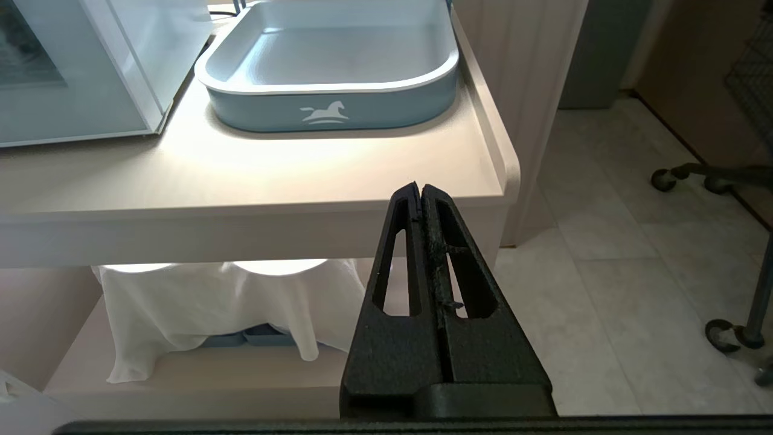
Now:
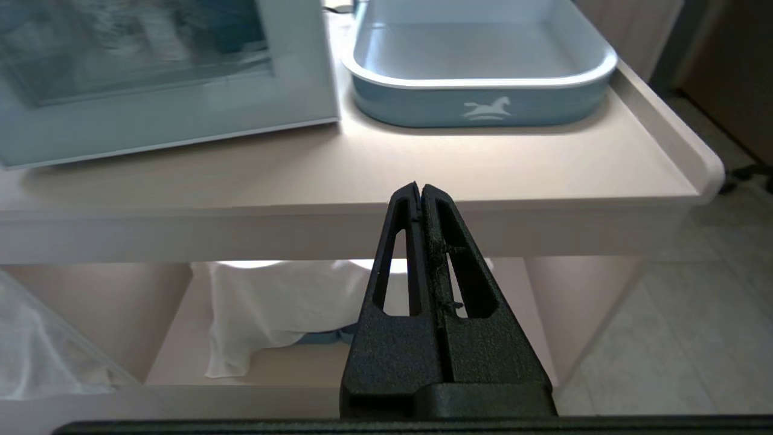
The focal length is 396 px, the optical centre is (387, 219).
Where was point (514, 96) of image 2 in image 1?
[348, 100]
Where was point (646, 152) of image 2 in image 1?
[473, 153]
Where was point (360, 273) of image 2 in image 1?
[245, 275]
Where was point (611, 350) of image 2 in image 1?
[543, 347]
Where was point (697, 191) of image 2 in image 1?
[501, 191]
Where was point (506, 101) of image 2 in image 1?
[340, 105]
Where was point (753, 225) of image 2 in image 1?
[689, 221]
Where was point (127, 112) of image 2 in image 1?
out of view
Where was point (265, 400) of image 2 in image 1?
[172, 403]
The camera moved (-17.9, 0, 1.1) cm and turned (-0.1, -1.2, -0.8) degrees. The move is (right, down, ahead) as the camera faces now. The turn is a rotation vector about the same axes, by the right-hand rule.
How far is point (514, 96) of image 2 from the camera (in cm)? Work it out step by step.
Match in image 1: (348, 100)
Lens distortion: small
Corrected for the turn = (348, 100) rotated by (0.1, 1.2, 0.8) degrees = (358, 99)
Shift in x = 358 - 514 = -156 px
Pixels from centre = 358 - 387 = -29 px
Depth = (focal length * move right - pixels from centre * move ahead) / shift = (396 * (-17.9) - (-29) * 1.1) / (-156) = (-7088.4 - (-31.9)) / (-156) = -7056.5 / (-156) = 45.2 cm
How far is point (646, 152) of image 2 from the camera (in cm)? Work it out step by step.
Match in image 1: (473, 153)
Lens distortion: small
Corrected for the turn = (473, 153) rotated by (0.1, 1.2, 0.8) degrees = (483, 153)
Shift in x = 483 - 646 = -163 px
Pixels from centre = 483 - 387 = 96 px
Depth = (focal length * move right - pixels from centre * move ahead) / shift = (396 * (-17.9) - 96 * 1.1) / (-163) = (-7088.4 - 105.6) / (-163) = -7194 / (-163) = 44.1 cm
